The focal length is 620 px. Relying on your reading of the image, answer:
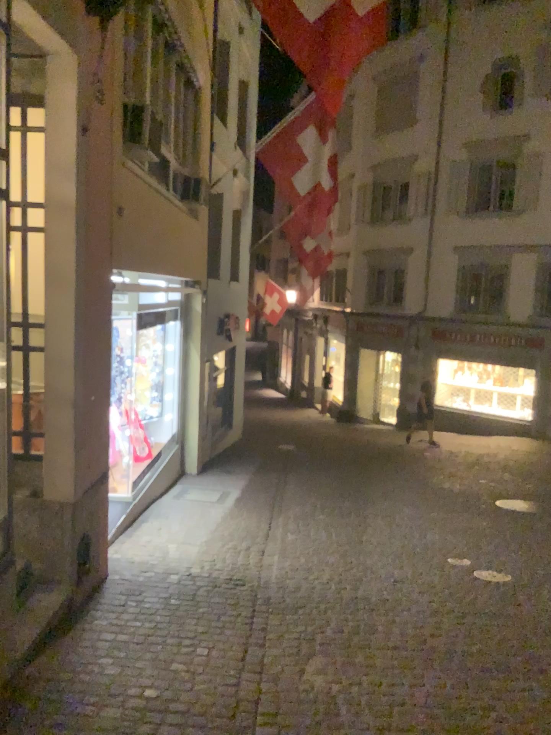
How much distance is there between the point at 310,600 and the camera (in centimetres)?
436

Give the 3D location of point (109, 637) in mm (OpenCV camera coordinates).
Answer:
(-974, 1636, 3625)

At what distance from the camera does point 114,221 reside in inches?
179

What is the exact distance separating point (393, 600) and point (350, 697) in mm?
1336

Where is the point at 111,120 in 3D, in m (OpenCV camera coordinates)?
(-1.11, -1.63, 4.20)

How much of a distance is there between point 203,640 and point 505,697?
5.55 ft

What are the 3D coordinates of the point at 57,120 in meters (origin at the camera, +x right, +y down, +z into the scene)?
(-1.31, -1.44, 3.72)

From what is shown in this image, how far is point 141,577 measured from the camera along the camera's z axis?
4.63m

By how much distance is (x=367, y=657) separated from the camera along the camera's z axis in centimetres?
355

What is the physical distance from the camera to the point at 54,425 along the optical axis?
386 centimetres

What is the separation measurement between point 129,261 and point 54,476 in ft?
6.01

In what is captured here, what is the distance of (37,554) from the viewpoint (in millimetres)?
3670

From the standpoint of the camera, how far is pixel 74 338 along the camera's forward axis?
3.94 meters

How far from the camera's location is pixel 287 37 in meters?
4.00

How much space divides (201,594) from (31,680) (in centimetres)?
146

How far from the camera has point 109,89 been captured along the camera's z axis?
4.12 m

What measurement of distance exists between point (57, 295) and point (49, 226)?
0.42 meters

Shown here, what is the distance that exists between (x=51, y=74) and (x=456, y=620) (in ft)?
14.0
